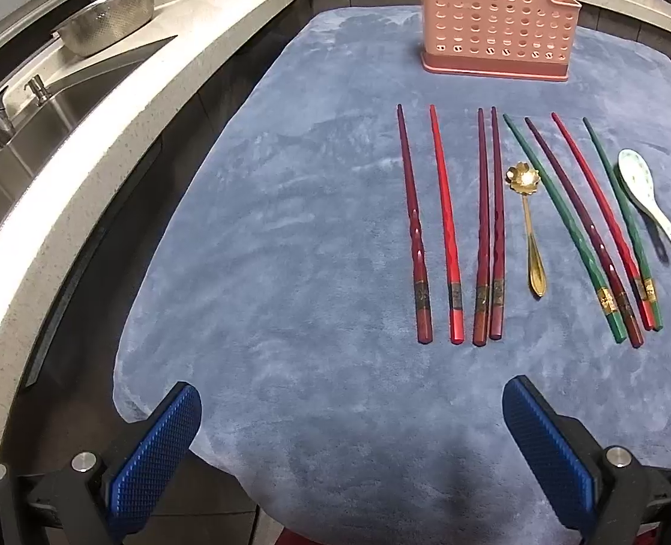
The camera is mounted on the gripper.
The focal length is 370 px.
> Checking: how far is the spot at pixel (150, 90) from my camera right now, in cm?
33.8
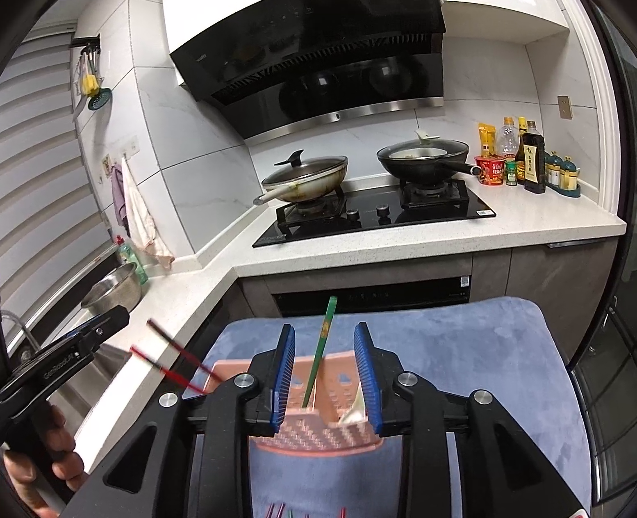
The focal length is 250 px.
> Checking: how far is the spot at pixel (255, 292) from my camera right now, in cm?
78.6
